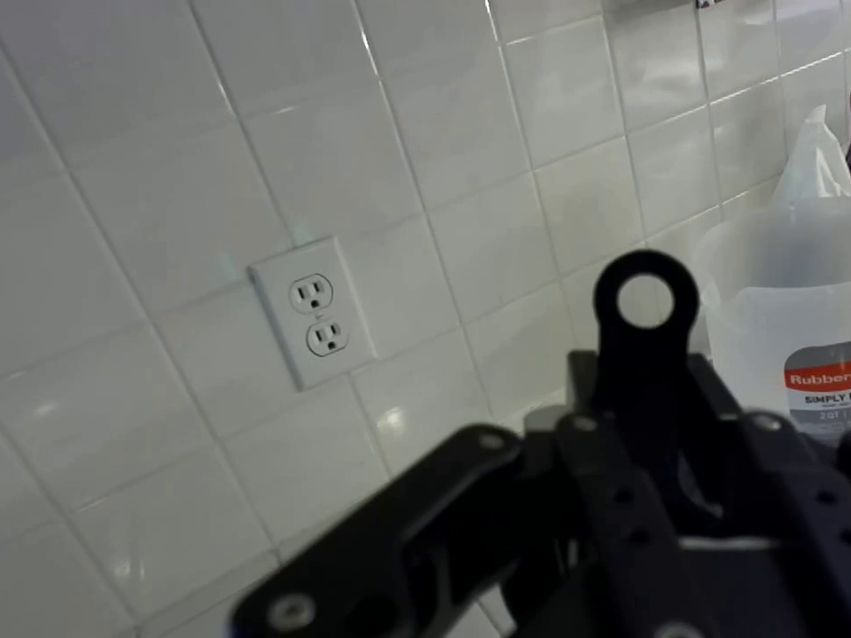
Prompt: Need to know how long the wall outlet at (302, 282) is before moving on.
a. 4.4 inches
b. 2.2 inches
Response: a. 4.4 inches

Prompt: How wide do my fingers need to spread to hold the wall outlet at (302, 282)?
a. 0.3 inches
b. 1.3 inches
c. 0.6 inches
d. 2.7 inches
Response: d. 2.7 inches

